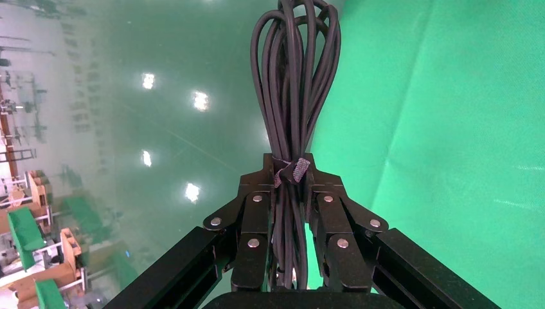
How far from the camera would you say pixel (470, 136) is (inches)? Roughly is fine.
12 inches.
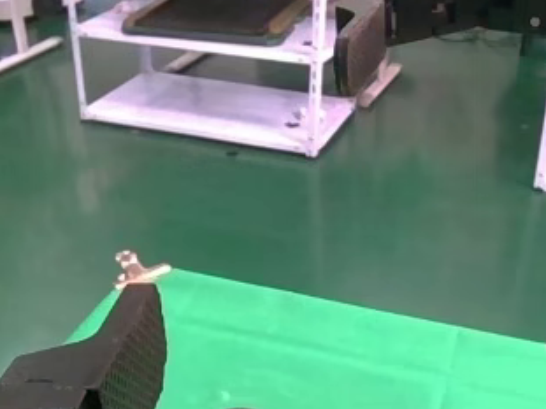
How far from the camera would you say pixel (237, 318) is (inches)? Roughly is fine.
36 inches.
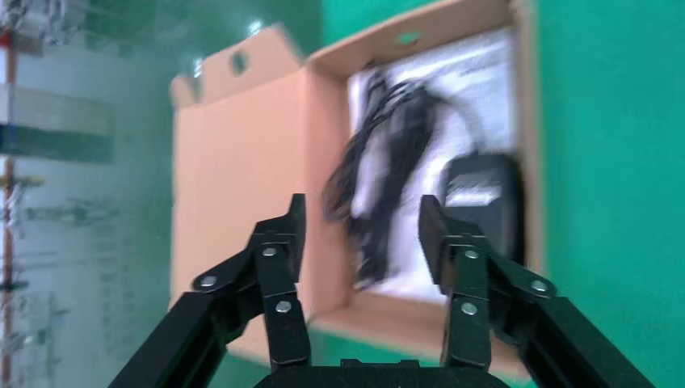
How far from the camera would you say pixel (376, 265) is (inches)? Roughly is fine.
12 inches.
